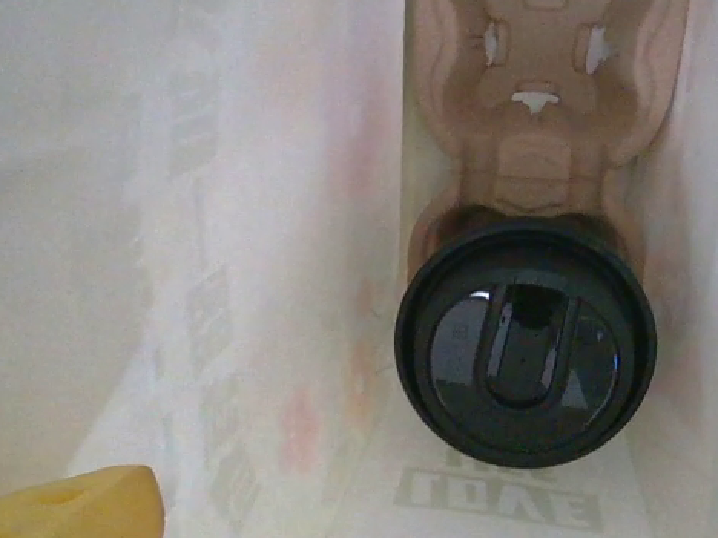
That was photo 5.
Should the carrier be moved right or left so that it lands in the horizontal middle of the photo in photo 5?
Left.
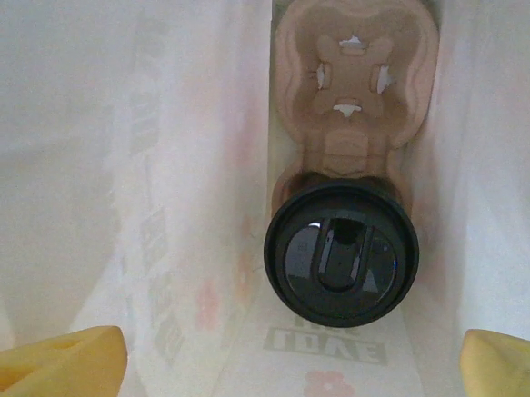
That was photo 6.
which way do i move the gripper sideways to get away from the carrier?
Left.
